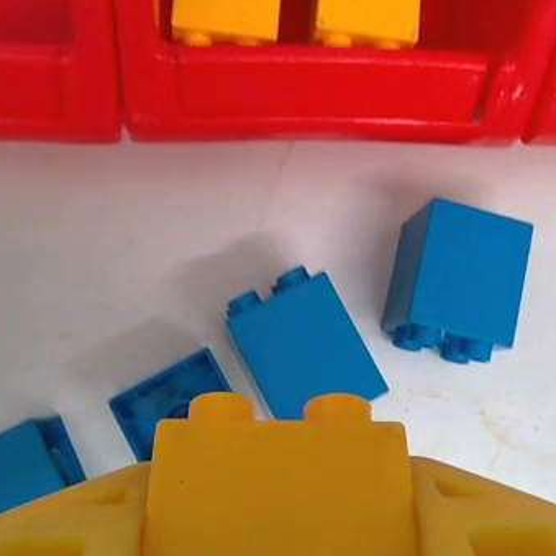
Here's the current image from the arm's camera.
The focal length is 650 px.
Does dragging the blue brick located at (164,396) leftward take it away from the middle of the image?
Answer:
yes
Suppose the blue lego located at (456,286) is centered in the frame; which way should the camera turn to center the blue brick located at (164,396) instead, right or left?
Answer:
left
